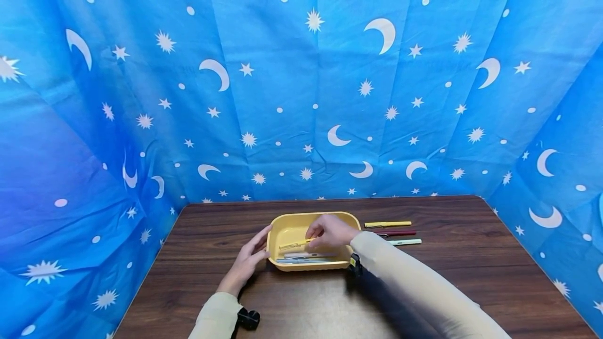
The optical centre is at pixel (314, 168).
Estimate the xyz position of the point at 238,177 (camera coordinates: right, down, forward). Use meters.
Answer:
(-0.233, 0.029, 0.711)

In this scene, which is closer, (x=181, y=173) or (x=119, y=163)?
(x=119, y=163)

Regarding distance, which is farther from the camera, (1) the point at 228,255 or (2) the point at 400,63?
(1) the point at 228,255

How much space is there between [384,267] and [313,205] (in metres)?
0.372

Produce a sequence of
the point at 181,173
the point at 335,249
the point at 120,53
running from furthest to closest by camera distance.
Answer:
the point at 181,173
the point at 335,249
the point at 120,53

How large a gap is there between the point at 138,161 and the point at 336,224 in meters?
0.510

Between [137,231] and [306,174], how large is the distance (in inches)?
17.33

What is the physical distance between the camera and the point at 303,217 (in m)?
0.658

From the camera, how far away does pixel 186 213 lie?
0.740 metres

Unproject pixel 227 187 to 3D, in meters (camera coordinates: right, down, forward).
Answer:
(-0.277, 0.068, 0.738)

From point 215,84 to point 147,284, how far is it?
0.563 metres

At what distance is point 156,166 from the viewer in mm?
639

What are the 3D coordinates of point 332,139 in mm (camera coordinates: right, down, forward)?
(51, -88, 643)

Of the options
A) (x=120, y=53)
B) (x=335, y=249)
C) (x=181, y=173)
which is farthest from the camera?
(x=181, y=173)

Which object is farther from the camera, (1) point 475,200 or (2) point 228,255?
(1) point 475,200

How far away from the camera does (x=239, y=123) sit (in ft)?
1.915

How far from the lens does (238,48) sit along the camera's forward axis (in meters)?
0.478

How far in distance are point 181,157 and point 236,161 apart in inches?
6.18

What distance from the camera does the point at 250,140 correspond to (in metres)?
0.619

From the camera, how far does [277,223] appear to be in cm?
65.1

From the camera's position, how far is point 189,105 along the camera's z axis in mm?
564

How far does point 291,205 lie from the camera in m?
0.778

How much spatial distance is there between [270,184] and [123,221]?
0.364 meters
